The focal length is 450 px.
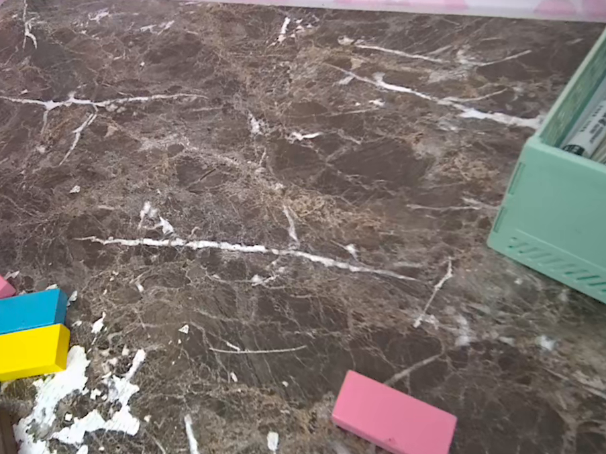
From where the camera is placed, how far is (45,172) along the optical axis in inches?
16.58

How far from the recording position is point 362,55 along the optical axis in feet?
1.515

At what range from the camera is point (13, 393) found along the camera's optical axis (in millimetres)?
297

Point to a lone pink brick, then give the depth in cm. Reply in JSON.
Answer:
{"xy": [395, 420], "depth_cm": 26.1}

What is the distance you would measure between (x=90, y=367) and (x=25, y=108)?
33.6cm

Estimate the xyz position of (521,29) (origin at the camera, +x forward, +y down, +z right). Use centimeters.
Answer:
(45.4, -16.3, 18.6)

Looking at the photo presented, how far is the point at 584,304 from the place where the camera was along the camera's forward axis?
309mm

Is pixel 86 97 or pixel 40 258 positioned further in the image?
pixel 86 97

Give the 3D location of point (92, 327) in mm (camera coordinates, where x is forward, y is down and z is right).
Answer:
(322, 73, -163)

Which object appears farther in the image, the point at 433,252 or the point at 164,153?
the point at 164,153

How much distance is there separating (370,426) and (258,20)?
42.1 centimetres

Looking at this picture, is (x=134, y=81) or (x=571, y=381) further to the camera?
(x=134, y=81)

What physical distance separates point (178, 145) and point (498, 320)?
29.4cm

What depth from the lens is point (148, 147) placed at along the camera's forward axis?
425mm

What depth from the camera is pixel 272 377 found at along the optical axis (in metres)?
0.293

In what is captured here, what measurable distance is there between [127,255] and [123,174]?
3.54 inches

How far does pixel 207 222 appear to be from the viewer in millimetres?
368

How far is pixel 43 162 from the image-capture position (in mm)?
430
